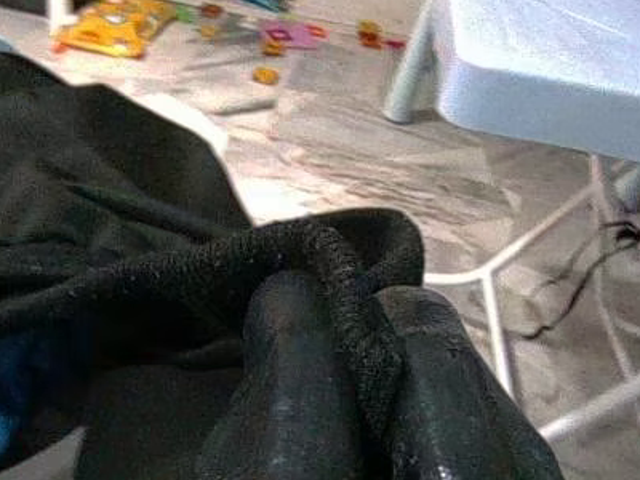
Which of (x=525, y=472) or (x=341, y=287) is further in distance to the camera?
(x=341, y=287)

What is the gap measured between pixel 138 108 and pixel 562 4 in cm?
32.4

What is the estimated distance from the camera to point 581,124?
0.39 meters

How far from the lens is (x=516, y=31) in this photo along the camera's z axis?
0.43m

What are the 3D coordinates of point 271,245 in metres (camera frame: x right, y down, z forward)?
(-0.007, 0.001, 0.096)

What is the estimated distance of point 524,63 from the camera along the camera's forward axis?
0.39 metres

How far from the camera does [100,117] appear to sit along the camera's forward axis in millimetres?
373

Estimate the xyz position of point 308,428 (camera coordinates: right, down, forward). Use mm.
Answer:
(-1, 18, 59)

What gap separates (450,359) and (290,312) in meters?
0.02

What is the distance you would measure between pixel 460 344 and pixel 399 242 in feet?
0.14

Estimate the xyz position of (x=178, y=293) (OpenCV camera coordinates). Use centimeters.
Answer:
(-2.3, 0.9, 10.3)

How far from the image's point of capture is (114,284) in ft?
0.36

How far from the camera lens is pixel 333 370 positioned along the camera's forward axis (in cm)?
6.7

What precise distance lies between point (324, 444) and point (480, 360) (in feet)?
0.08

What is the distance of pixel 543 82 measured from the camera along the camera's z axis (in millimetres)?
384

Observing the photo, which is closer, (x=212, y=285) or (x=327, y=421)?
(x=327, y=421)

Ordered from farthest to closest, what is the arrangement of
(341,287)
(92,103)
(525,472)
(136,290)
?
1. (92,103)
2. (136,290)
3. (341,287)
4. (525,472)

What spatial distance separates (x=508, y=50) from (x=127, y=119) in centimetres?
23.6

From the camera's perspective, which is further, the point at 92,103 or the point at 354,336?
the point at 92,103

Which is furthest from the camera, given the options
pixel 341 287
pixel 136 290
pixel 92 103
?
pixel 92 103

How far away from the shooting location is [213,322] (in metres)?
0.11

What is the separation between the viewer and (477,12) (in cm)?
45.7
